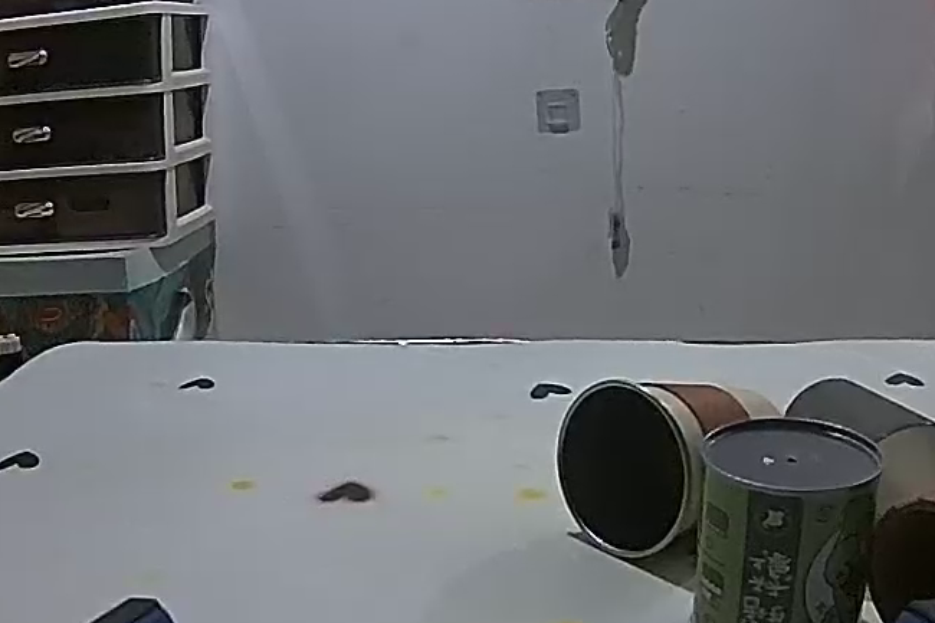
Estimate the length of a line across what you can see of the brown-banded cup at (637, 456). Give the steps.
Physical span ≈ 8.9 cm
Edge pixels: (584, 534), (689, 383)
Apparent span = √((689 − 584)² + (534 − 383)²) = 184 px
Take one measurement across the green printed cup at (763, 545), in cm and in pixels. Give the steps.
Physical span ≈ 6.6 cm
Edge pixels: (698, 540), (866, 553)
Apparent span = √((866 − 698)² + (553 − 540)²) = 169 px
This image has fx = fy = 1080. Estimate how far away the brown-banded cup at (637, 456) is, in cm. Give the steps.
Depth = focal length × physical span ÷ apparent span = 1080 × 8.9 ÷ 184 = 52.2 cm
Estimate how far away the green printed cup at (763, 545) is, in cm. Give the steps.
Depth = focal length × physical span ÷ apparent span = 1080 × 6.6 ÷ 169 = 42.2 cm
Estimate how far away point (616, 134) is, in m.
1.363
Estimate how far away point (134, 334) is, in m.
1.145
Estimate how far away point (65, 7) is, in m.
1.133
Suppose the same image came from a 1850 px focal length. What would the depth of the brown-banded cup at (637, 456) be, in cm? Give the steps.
Depth = focal length × physical span ÷ apparent span = 1850 × 8.9 ÷ 184 = 89.5 cm
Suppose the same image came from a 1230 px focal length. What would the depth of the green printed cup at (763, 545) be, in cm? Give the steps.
Depth = focal length × physical span ÷ apparent span = 1230 × 6.6 ÷ 169 = 48.0 cm
